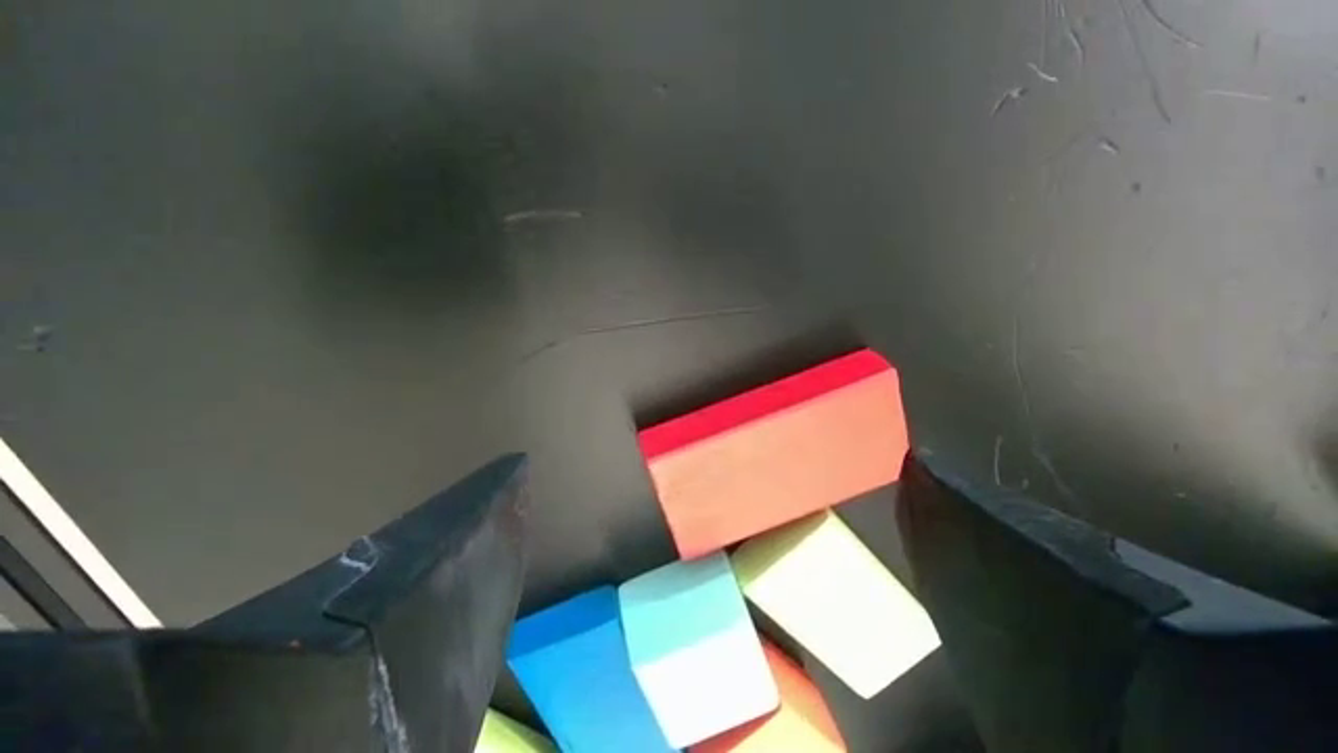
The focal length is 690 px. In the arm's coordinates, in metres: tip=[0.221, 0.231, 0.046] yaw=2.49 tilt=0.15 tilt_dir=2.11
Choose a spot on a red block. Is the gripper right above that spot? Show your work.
Red block: pixel (755, 461)
Where the gripper would land: (682, 360)
Offset right in the image: about 0.015 m
Offset up in the image: about -0.019 m
Image right, in the arm's axes = (cos(yaw), sin(yaw)) = (cos(2.49), sin(2.49)) = (-0.795, 0.606)
Image up, in the arm's axes = (-sin(yaw), cos(yaw)) = (-0.606, -0.795)
Move = offset right * image right + offset up * image up = 0.015 * (-0.795, 0.606) + (-0.019) * (-0.606, -0.795) = (0.000, 0.024) m
Goal = tip + move = (0.221, 0.231) + (0.000, 0.024) = (0.221, 0.255) m
Distance to move = sqrt(0.000^2 + 0.024^2) = 0.024 m
Lined up (within 0.02 m)? 0.024 >= 0.02, so no
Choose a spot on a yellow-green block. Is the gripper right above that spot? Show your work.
Yellow-green block: pixel (810, 574)
Where the gripper would land: (682, 360)
Offset right in the image: about 0.031 m
Offset up in the image: about -0.053 m
Image right, in the arm's axes = (cos(yaw), sin(yaw)) = (cos(2.49), sin(2.49)) = (-0.795, 0.606)
Image up, in the arm's axes = (-sin(yaw), cos(yaw)) = (-0.606, -0.795)
Move = offset right * image right + offset up * image up = 0.031 * (-0.795, 0.606) + (-0.053) * (-0.606, -0.795) = (0.007, 0.061) m
Goal = tip + move = (0.221, 0.231) + (0.007, 0.061) = (0.228, 0.292) m
Distance to move = sqrt(0.007^2 + 0.061^2) = 0.061 m
Lined up (within 0.02 m)? 0.061 >= 0.02, so no
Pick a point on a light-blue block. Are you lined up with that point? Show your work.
Light-blue block: pixel (695, 647)
Where the gripper would land: (682, 360)
Offset right in the image: about -0.001 m
Offset up in the image: about -0.058 m
Image right, in the arm's axes = (cos(yaw), sin(yaw)) = (cos(2.49), sin(2.49)) = (-0.795, 0.606)
Image up, in the arm's axes = (-sin(yaw), cos(yaw)) = (-0.606, -0.795)
Move = offset right * image right + offset up * image up = -0.001 * (-0.795, 0.606) + (-0.058) * (-0.606, -0.795) = (0.036, 0.046) m
Goal = tip + move = (0.221, 0.231) + (0.036, 0.046) = (0.257, 0.277) m
Distance to move = sqrt(0.036^2 + 0.046^2) = 0.058 m
Lined up (within 0.02 m)? 0.058 >= 0.02, so no
